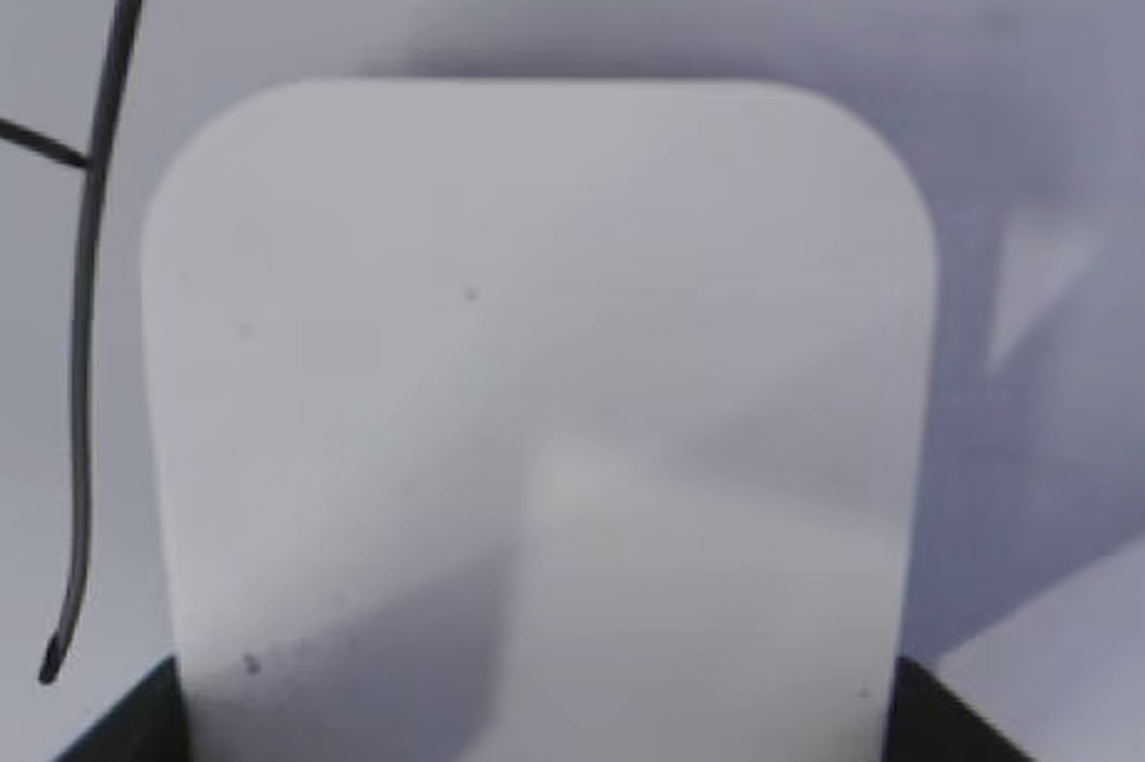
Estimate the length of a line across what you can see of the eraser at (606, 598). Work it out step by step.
Actual size ~ 6.1 cm
Edge pixels: (172, 598), (900, 598)
Size in pixels = 900 - 172 = 728 px
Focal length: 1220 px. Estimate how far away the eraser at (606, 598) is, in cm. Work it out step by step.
Depth = focal length * actual size / size in pixels = 1220 * 6.1 / 728 = 10.2 cm
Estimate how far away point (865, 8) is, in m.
0.112
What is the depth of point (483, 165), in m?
0.093
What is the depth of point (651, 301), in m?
0.095
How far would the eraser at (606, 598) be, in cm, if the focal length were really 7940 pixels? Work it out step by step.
Depth = focal length * actual size / size in pixels = 7940 * 6.1 / 728 = 66.5 cm
